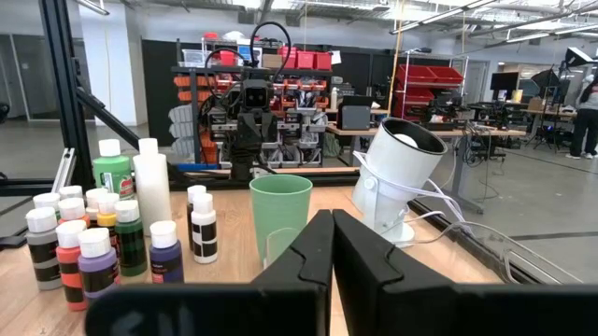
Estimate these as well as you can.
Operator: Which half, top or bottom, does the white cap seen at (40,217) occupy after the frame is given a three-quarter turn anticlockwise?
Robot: top
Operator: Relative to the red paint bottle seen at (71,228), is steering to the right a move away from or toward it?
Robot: away from
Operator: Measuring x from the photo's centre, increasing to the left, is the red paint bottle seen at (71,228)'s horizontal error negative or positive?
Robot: positive
